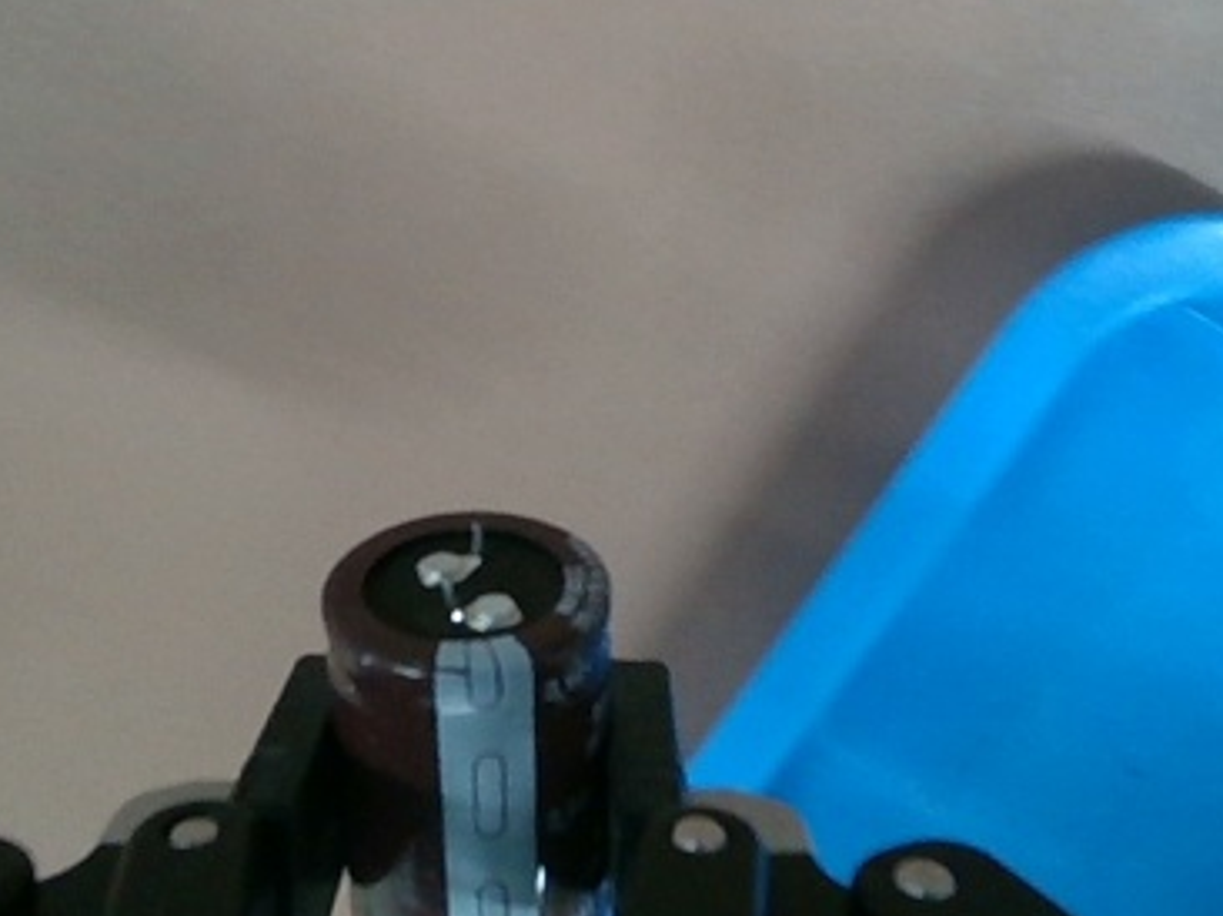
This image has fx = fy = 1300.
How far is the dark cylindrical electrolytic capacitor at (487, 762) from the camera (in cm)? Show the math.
Actual size ≈ 2.5 cm
Edge pixels: (351, 769), (598, 758)
Apparent size = √((598 - 351)² + (769 - 758)²) = 247 px
Distance from the camera = focal length · actual size / apparent size = 1300 · 2.5 / 247 = 13.2 cm
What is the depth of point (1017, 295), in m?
0.242
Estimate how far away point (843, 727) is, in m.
0.270
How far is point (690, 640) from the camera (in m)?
0.274
